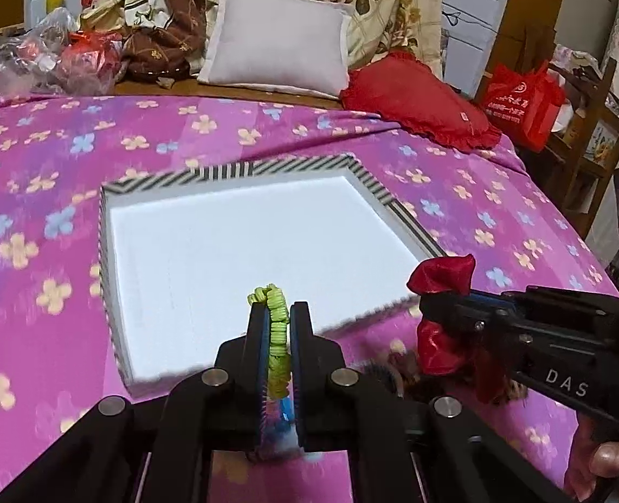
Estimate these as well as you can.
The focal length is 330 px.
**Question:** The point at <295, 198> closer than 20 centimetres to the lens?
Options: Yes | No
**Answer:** No

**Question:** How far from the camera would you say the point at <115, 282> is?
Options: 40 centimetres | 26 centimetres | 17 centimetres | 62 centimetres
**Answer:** 26 centimetres

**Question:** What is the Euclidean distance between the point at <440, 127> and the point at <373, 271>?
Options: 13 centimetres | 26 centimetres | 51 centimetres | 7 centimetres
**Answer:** 51 centimetres

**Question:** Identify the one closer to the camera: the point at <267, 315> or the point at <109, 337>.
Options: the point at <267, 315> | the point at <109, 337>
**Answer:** the point at <267, 315>

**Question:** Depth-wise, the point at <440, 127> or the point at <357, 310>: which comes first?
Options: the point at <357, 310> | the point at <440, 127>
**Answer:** the point at <357, 310>

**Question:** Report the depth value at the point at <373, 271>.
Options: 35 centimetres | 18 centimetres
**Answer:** 35 centimetres

